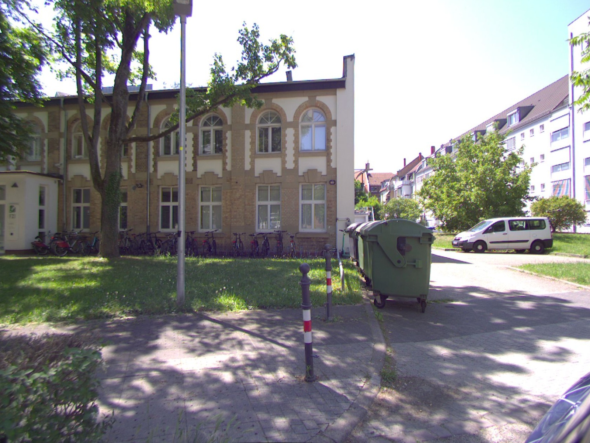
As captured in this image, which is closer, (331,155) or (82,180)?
(331,155)

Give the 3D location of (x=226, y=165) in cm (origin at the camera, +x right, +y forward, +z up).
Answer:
(-332, 1743, 257)

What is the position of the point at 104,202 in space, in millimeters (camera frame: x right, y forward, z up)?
(-6375, 11927, 603)

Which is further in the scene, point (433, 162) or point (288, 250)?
point (433, 162)

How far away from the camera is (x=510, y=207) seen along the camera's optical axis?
26059 mm

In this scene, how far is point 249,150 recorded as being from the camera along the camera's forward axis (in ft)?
56.8

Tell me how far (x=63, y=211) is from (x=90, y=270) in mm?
11359

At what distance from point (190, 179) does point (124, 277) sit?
10122 mm

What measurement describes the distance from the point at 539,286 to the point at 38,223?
23504mm

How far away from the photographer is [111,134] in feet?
38.8

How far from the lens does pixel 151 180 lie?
17829mm

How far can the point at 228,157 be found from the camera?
17411mm

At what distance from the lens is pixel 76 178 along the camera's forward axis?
18235 mm

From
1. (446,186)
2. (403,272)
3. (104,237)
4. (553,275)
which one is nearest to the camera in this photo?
(403,272)

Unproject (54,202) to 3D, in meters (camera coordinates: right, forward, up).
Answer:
(-12.38, 18.20, 0.95)

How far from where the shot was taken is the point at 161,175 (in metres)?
17.9

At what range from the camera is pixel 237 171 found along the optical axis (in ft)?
56.6

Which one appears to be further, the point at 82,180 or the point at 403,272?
the point at 82,180

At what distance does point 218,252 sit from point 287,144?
5866 mm

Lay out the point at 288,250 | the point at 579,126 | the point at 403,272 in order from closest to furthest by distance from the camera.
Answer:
1. the point at 403,272
2. the point at 288,250
3. the point at 579,126

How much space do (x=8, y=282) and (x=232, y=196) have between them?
10.8 m

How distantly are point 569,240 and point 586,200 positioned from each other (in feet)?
46.4

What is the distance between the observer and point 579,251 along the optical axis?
59.0ft
